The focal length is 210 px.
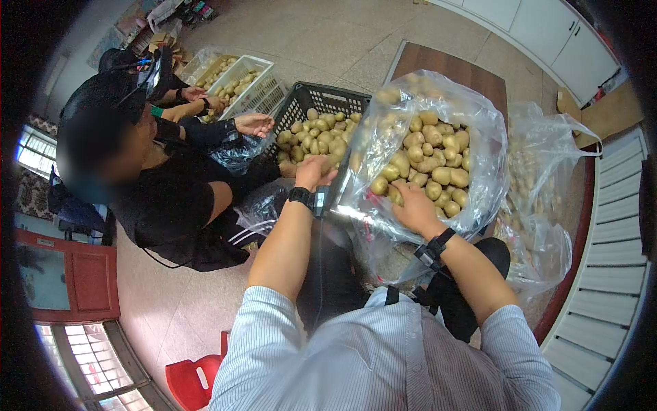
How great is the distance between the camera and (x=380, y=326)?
1.044 ft

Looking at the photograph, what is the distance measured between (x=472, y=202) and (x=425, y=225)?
183mm

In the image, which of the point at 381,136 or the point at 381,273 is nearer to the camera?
the point at 381,136

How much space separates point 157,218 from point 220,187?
0.264m

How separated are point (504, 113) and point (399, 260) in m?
0.813

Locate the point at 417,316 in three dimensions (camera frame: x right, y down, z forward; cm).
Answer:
(15.0, 19.8, 33.2)

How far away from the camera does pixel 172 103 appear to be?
753 mm

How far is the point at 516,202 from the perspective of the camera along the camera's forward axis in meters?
0.614

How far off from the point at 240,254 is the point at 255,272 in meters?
0.360

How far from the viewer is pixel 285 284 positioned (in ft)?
1.081

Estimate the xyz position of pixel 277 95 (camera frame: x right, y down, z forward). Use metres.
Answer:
(-0.333, -0.648, 1.043)

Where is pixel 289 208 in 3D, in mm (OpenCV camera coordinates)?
(-92, -1, 415)

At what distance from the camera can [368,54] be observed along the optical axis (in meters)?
1.106

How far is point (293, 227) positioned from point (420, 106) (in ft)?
1.482

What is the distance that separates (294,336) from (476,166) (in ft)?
1.954

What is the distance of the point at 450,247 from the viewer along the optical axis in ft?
1.181

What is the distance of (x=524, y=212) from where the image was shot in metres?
0.603

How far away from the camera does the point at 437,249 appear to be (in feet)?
1.311

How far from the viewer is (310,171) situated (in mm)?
472
